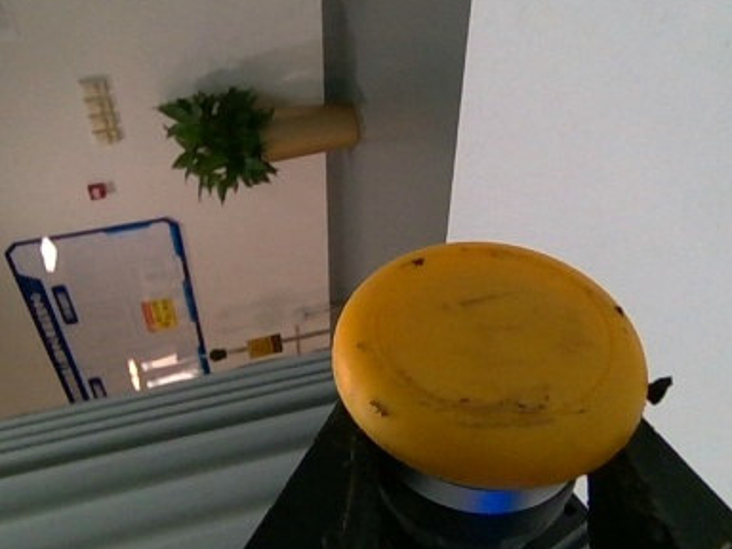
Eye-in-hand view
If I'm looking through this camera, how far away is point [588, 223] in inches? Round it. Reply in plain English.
Point [588, 223] sits 14 inches from the camera.
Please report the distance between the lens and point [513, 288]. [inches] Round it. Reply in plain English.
The z-distance from the camera to point [513, 288] is 3 inches.
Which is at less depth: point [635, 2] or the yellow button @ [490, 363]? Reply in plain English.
Of point [635, 2] and the yellow button @ [490, 363], the shallower in depth is the yellow button @ [490, 363].
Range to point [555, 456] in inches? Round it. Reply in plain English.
Point [555, 456] lies at roughly 3 inches from the camera.
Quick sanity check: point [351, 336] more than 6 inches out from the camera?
no
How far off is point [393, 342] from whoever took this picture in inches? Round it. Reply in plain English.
The range from the camera to point [393, 342] is 3 inches.
